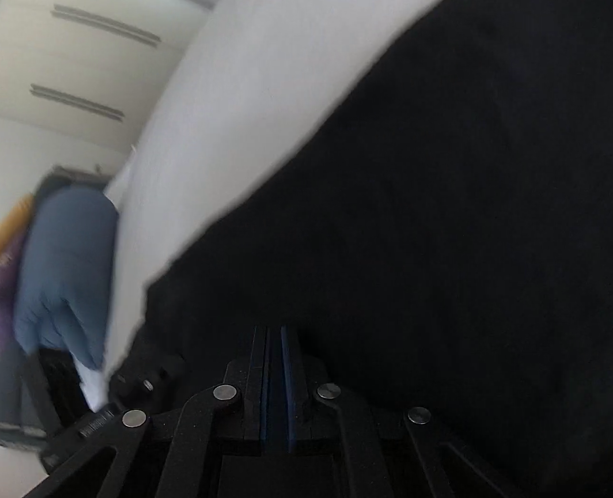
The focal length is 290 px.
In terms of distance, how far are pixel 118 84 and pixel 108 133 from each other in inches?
23.69

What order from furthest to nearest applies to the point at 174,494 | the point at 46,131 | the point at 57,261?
the point at 46,131 → the point at 57,261 → the point at 174,494

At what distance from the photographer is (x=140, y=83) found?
1.97 meters

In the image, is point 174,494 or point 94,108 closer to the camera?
point 174,494

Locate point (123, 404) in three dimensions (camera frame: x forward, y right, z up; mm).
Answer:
(192, -157, -136)

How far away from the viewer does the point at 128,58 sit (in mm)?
1724

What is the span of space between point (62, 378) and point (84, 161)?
3006 millimetres

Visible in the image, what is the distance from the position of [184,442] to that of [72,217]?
1259 mm

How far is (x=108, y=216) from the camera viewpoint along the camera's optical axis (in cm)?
107.0

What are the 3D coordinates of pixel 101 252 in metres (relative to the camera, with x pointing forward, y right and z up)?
(0.903, -0.761, -0.005)

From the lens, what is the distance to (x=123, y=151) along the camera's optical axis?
8.325ft

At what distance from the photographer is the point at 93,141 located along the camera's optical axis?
229.2 cm

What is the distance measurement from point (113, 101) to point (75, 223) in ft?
6.25

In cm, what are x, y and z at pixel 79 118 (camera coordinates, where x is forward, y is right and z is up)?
(199.5, -214.9, 133.1)

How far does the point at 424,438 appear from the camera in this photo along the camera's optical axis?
0.06 m

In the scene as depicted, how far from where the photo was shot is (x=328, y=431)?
0.06 meters

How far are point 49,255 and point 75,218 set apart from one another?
22.2cm

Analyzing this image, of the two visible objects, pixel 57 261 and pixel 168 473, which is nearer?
pixel 168 473

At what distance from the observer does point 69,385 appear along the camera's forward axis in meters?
0.20

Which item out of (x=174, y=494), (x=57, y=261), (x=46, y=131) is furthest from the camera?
(x=46, y=131)

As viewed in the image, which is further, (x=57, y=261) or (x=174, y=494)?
(x=57, y=261)

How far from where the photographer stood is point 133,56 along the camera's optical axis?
1.73 meters

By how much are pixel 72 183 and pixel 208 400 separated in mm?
2859
